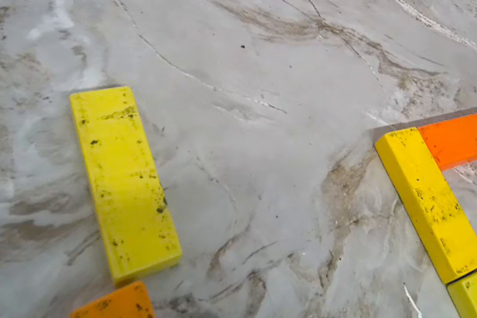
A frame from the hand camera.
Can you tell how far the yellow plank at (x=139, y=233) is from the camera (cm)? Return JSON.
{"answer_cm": 18.6}
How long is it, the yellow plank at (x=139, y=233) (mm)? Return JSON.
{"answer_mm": 89}
